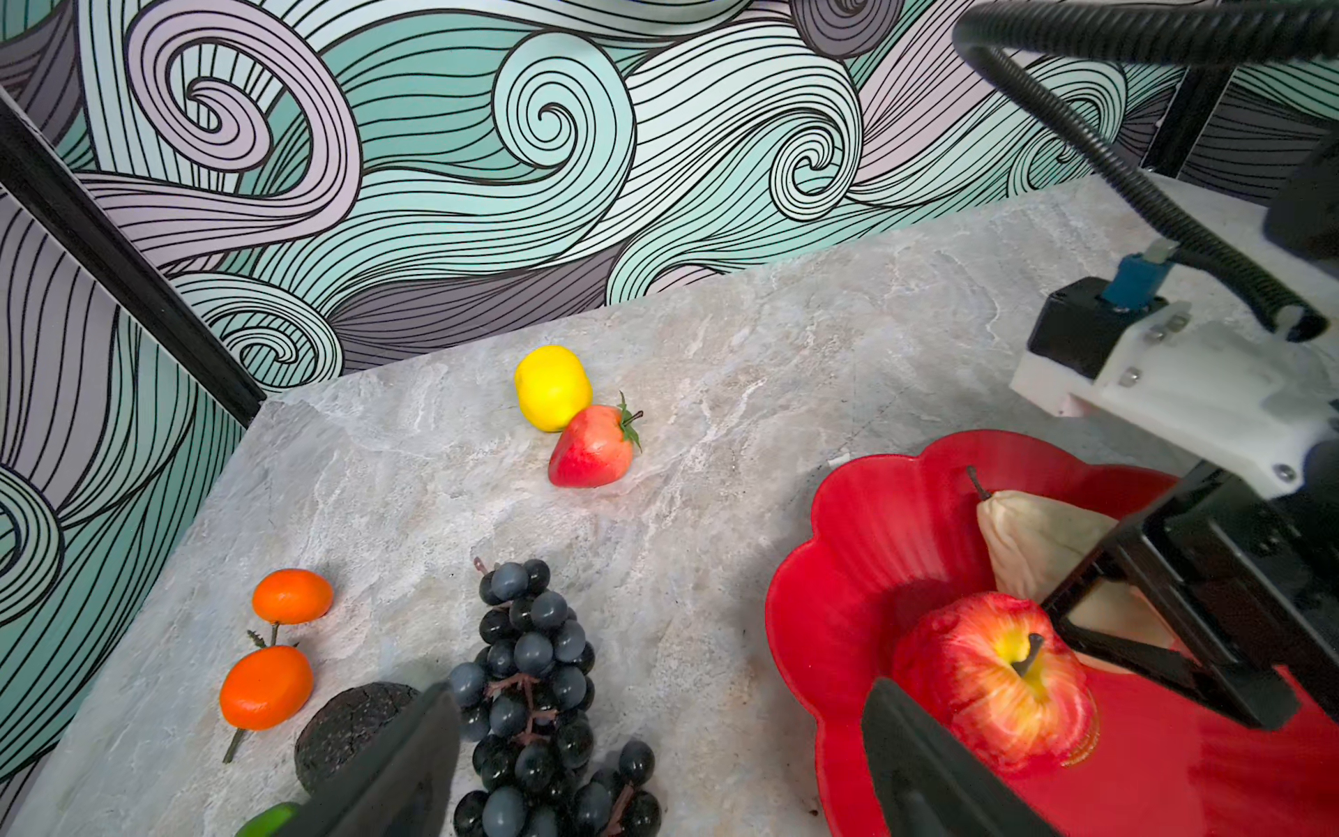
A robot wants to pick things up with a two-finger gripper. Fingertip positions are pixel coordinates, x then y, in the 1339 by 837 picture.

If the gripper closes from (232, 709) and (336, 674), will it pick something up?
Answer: Yes

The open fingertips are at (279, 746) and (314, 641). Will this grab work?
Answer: Yes

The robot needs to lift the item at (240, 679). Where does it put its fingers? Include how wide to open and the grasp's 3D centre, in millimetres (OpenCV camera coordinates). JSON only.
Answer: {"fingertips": [[217, 733], [343, 648]], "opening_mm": 76, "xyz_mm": [-239, 155, 295]}

